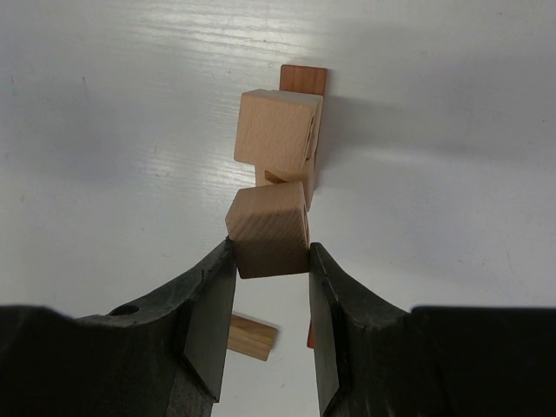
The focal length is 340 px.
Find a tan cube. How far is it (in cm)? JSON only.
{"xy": [267, 225], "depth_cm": 13.2}
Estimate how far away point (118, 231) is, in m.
0.31
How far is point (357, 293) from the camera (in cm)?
8.9
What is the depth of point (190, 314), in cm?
7.6
